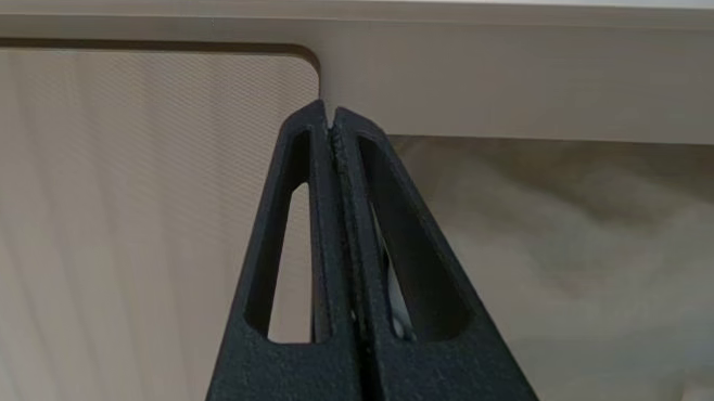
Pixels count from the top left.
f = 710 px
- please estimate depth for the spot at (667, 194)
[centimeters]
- 75.4 cm
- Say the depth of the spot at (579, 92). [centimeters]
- 48.7 cm
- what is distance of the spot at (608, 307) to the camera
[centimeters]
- 76.5 cm
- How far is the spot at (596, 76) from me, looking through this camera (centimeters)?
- 47.7 cm
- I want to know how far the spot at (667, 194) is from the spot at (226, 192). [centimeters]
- 47.1 cm
